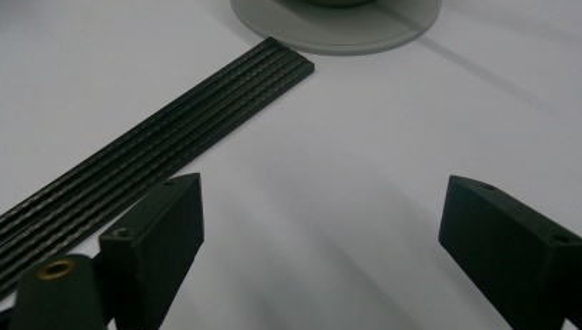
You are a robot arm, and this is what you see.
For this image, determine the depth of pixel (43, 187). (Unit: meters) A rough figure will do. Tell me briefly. The distance between the lens and pixel (43, 187) is 0.14 meters.
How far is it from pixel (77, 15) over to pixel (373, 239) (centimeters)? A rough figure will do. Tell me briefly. Pixel (373, 239) lies at a distance from pixel (77, 15) of about 25 centimeters.
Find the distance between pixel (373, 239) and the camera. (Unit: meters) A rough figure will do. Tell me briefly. Relative to the camera, pixel (373, 239) sits at a depth of 0.13 meters.
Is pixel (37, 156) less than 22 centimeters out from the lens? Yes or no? Yes.
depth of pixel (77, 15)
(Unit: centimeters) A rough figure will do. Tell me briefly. In this image, the depth of pixel (77, 15) is roughly 22 centimeters.
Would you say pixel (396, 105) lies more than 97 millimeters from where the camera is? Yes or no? Yes.
